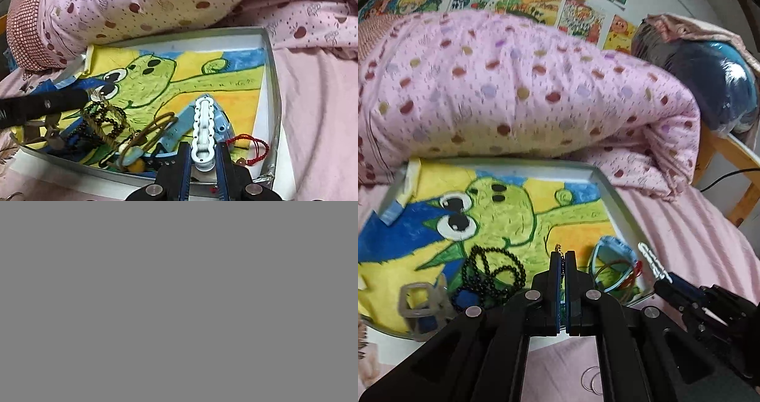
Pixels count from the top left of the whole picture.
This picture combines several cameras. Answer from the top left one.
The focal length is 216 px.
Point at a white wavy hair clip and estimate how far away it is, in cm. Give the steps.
Position in the image: (204, 126)
Edges: (192, 133), (214, 133)
Apparent span = 214 - 192 = 22 px
True span ≈ 1.3 cm
Distance = focal length × true span / apparent span = 216 × 1.3 / 22 = 12.8 cm
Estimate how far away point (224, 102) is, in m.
0.238
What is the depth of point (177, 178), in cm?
8.4
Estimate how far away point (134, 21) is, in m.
0.316
